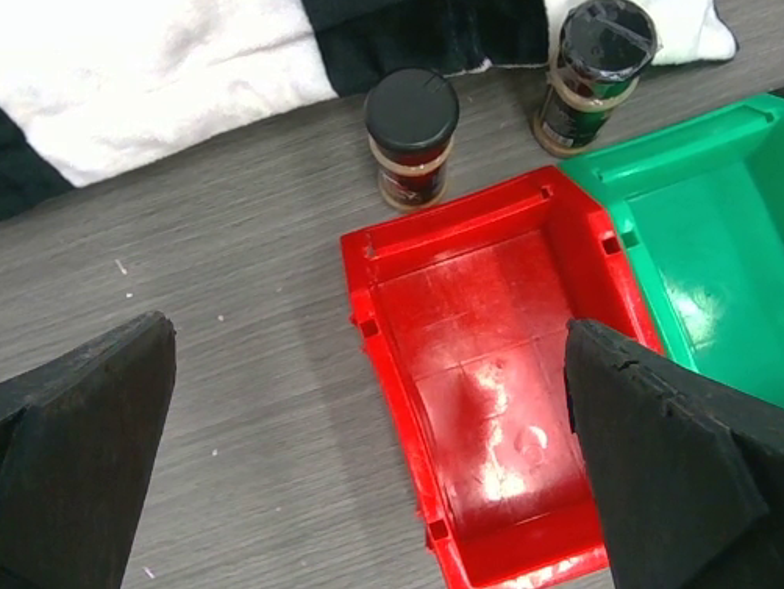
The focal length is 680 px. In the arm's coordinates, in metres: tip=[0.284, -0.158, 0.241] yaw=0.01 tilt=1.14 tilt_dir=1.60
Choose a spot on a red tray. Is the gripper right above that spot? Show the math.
Red tray: at (473, 274)
Where the gripper would land: (388, 377)
Offset right in the picture ≈ 0.046 m
Offset up in the picture ≈ 0.062 m
Picture right, in the arm's axes = (cos(yaw), sin(yaw)) = (cos(0.01), sin(0.01)) = (1.000, 0.010)
Picture up, in the arm's axes = (-sin(yaw), cos(yaw)) = (-0.010, 1.000)
Move = offset right * picture right + offset up * picture up = 0.046 * (1.000, 0.010) + 0.062 * (-0.010, 1.000) = (0.045, 0.062) m
Goal = tip + move = (0.284, -0.158) + (0.045, 0.062) = (0.329, -0.096) m
Distance to move = sqrt(0.045^2 + 0.062^2) = 0.077 m
Lined up (within 0.02 m)? 0.077 >= 0.02, so no
